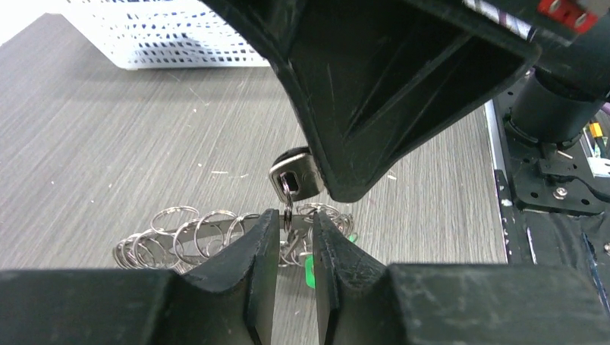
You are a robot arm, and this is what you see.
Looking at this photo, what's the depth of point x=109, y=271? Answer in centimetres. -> In camera coordinates, point x=109, y=271 has a depth of 3.4 centimetres.
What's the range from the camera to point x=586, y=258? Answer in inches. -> Point x=586, y=258 sits 10.2 inches from the camera.
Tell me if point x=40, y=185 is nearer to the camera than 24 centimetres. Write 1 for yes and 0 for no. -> 0
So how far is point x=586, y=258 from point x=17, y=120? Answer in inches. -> The estimated distance from point x=17, y=120 to point x=586, y=258 is 23.8 inches.
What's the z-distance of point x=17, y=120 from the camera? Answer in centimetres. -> From the viewpoint of this photo, point x=17, y=120 is 39.2 centimetres away.
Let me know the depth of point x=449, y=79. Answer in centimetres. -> Looking through the camera, point x=449, y=79 is about 9.2 centimetres away.
